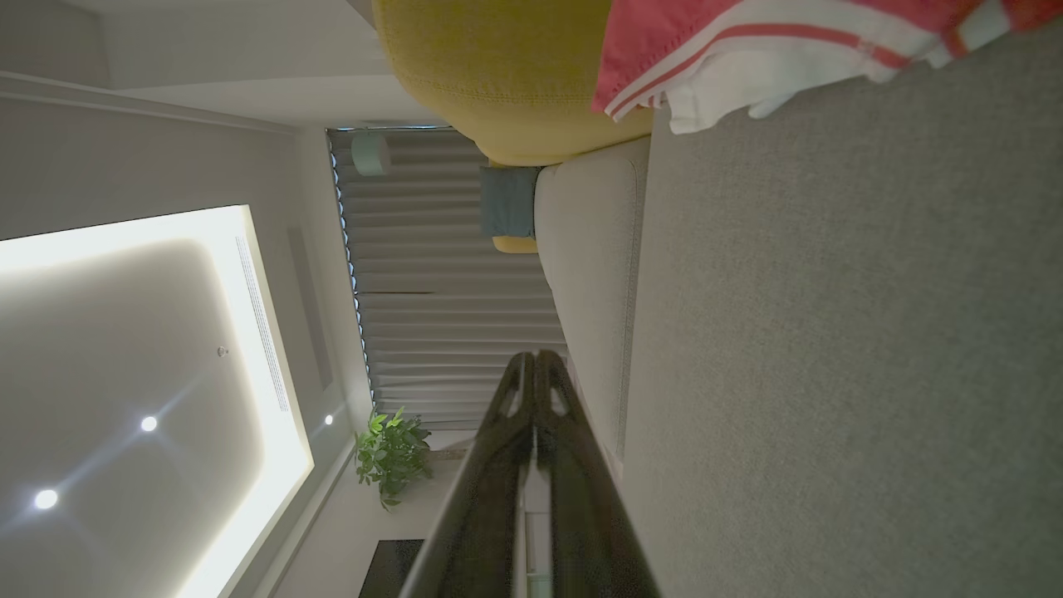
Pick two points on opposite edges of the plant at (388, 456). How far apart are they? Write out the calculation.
True size ≈ 74.1 cm
Endpoints: (359, 481), (422, 429)
Size in the image = √((422 - 359)² + (481 - 429)²) = 82 px
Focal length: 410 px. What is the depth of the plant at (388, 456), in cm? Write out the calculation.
Depth = focal length · true size / size in the image = 410 · 74.1 / 82 = 370.5 cm
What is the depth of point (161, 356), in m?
2.203
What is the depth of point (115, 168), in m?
1.872
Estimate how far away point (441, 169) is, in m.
3.545
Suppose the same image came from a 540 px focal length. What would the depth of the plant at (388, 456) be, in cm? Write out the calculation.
Depth = focal length · true size / size in the image = 540 · 74.1 / 82 = 488.0 cm
